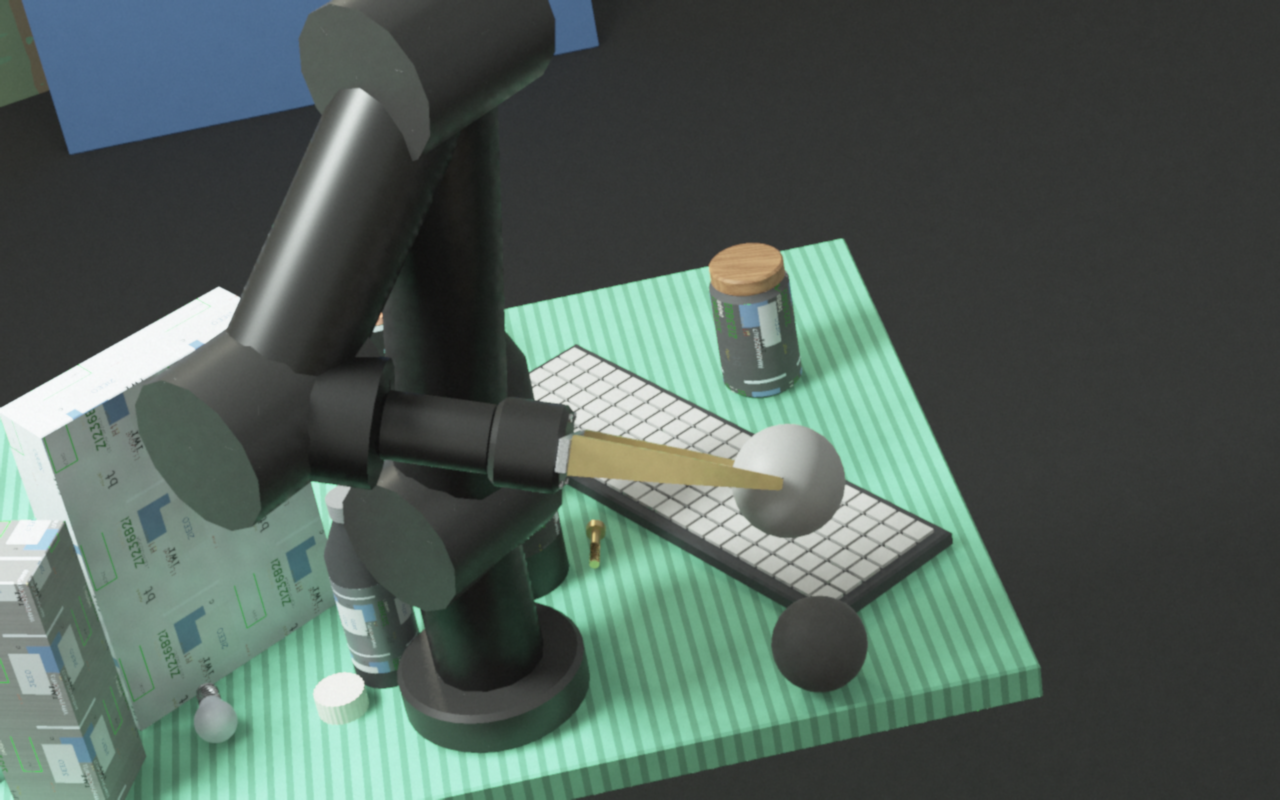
- dist the bolt @ (595, 538) to pixel (605, 758): 0.8 feet
- the box @ (149, 543) depth estimate: 5.8 feet
- pixel (1041, 574)/the cap @ (341, 698) farther from lens: pixel (1041, 574)
- distance from camera to the bolt @ (595, 538): 6.3 feet
- pixel (605, 758) observed depth: 5.7 feet
- depth to the ball @ (819, 644): 5.6 feet
